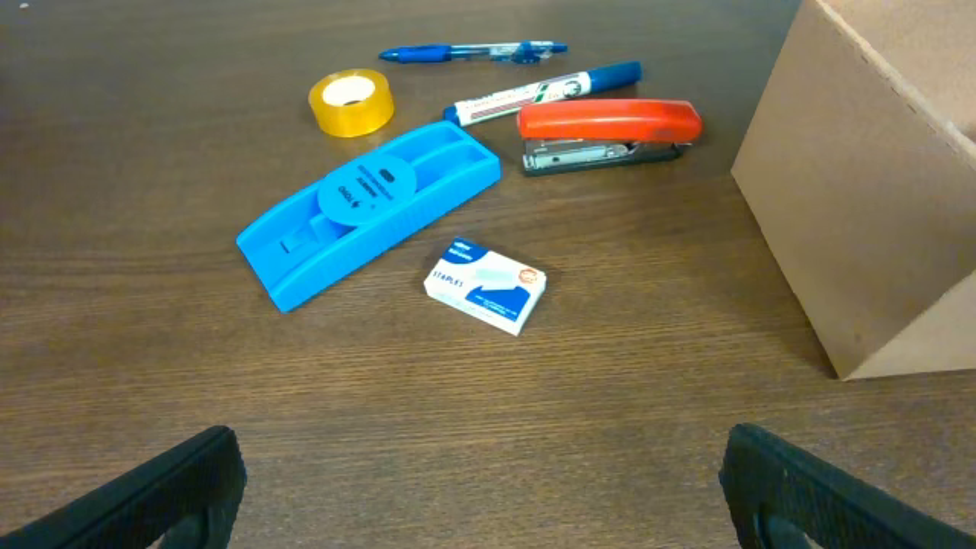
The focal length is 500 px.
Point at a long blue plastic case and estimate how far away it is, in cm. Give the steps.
Pixel: (324, 234)
Edges: (256, 275), (473, 139)
Size in pixels = √((473 − 256)² + (275 − 139)²) = 256 px
Physical size ≈ 14.1 cm
Distance from the camera = focal length × physical size / size in pixels = 500 × 14.1 / 256 = 27.5 cm
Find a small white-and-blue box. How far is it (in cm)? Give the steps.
Pixel: (479, 281)
Edges: (438, 262), (534, 306)
Size in pixels = √((534 − 438)² + (306 − 262)²) = 106 px
Physical size ≈ 5.2 cm
Distance from the camera = focal length × physical size / size in pixels = 500 × 5.2 / 106 = 24.5 cm
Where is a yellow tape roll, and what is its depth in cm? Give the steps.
Pixel: (351, 98)
Edges: (314, 114), (389, 92)
Size in pixels = √((389 − 314)² + (114 − 92)²) = 78 px
Physical size ≈ 5.2 cm
Distance from the camera = focal length × physical size / size in pixels = 500 × 5.2 / 78 = 33.3 cm
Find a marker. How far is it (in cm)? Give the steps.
Pixel: (577, 84)
Edges: (444, 118), (641, 69)
Size in pixels = √((641 − 444)² + (118 − 69)²) = 203 px
Physical size ≈ 13.8 cm
Distance from the camera = focal length × physical size / size in pixels = 500 × 13.8 / 203 = 34.0 cm
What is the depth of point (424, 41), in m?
0.400
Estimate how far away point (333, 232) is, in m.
0.255
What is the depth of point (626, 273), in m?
0.251
